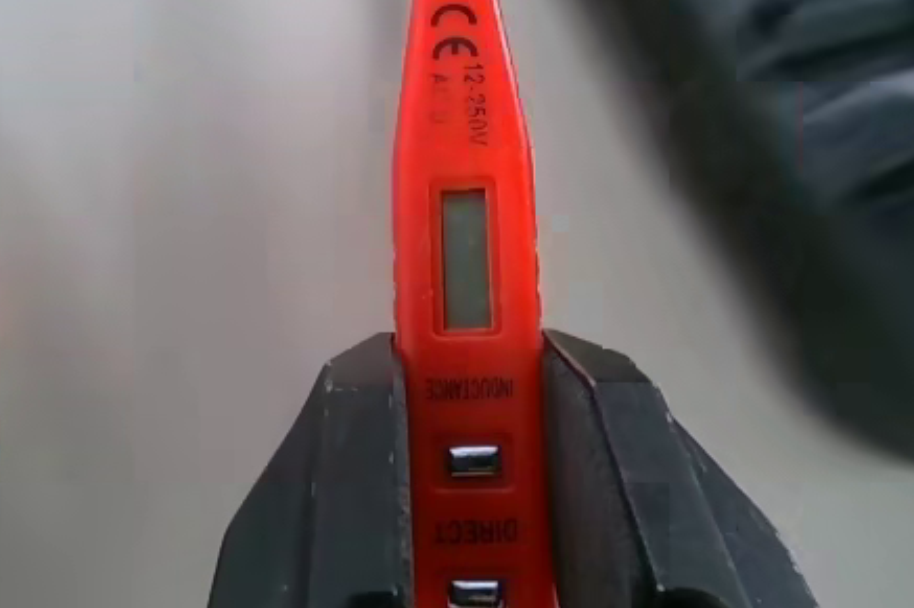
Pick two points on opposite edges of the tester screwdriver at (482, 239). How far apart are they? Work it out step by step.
Real size ≈ 1.5 cm
Edges: (395, 244), (535, 237)
Apparent size = √((535 - 395)² + (244 - 237)²) = 140 px
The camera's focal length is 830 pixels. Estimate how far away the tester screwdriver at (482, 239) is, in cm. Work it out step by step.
Distance from the camera = focal length × real size / apparent size = 830 × 1.5 / 140 = 8.9 cm
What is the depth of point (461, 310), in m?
0.088
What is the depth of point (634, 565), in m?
0.061
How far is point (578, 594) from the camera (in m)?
0.074
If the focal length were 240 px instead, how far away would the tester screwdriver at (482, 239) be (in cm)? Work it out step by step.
Distance from the camera = focal length × real size / apparent size = 240 × 1.5 / 140 = 2.6 cm
